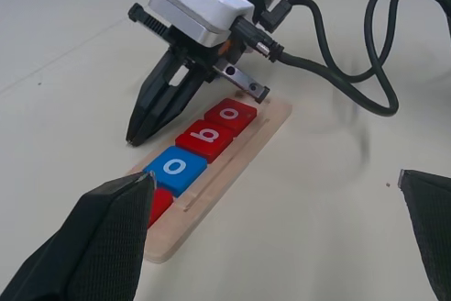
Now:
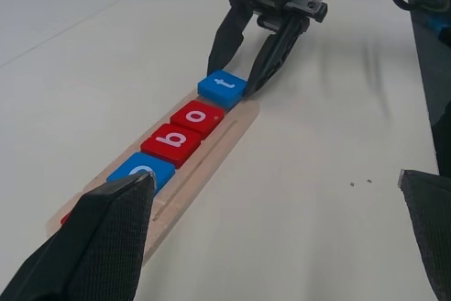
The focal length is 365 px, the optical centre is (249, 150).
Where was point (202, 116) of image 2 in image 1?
[235, 113]
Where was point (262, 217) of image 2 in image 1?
[293, 213]
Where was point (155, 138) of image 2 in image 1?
[189, 133]
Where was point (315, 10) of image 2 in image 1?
moved
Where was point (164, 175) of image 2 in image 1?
[196, 169]
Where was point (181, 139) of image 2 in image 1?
[214, 135]
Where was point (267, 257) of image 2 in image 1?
[298, 253]
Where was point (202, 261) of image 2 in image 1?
[233, 254]
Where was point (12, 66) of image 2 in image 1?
[53, 63]
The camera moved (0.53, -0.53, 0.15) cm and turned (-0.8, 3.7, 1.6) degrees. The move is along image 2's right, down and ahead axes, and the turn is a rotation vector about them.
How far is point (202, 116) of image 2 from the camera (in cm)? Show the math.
In image 1: (235, 113)
Lens distortion: small
Without the rotation = (235, 113) rotated by (0.8, -3.7, -1.6) degrees = (210, 108)
Parallax in x = 210 - 202 = 8 px, too small to triangulate
Depth by eye ~ 26.7 cm
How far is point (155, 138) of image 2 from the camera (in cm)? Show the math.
In image 1: (189, 133)
Lens distortion: small
Without the rotation = (189, 133) rotated by (0.8, -3.7, -1.6) degrees = (164, 130)
Parallax in x = 164 - 155 = 9 px, too small to triangulate
Depth by eye ~ 24.5 cm
